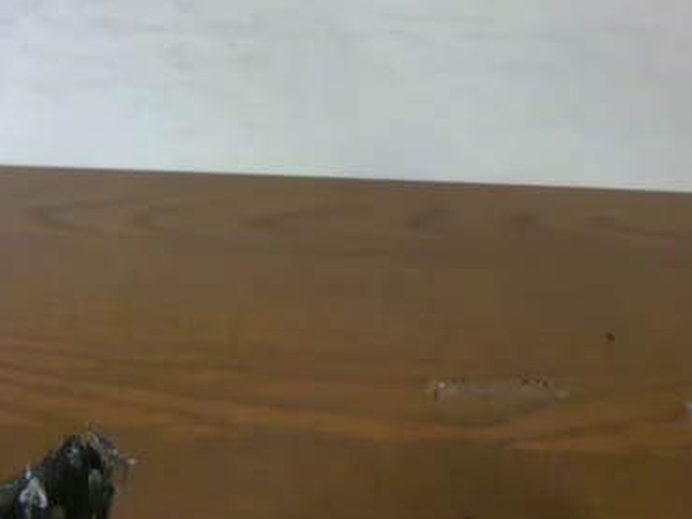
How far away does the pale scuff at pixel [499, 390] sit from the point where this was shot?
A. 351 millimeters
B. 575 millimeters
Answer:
A
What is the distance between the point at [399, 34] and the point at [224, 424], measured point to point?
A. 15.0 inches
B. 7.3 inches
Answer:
A
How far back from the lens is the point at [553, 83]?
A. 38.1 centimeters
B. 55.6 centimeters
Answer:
B
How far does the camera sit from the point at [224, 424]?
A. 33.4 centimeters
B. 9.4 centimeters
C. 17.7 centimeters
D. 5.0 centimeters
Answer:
A
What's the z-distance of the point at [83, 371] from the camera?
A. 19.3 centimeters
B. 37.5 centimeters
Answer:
B
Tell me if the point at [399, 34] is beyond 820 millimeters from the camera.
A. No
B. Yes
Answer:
A
